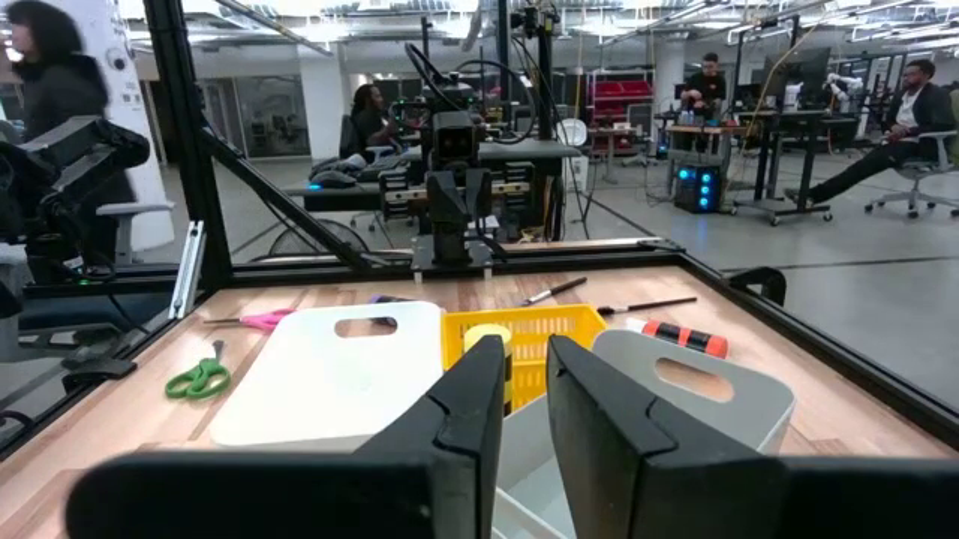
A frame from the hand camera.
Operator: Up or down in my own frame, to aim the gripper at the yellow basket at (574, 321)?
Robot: down
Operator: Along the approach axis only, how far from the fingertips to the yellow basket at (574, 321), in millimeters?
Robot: 352
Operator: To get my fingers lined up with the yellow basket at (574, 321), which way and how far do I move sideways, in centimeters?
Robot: 8.6 to the right
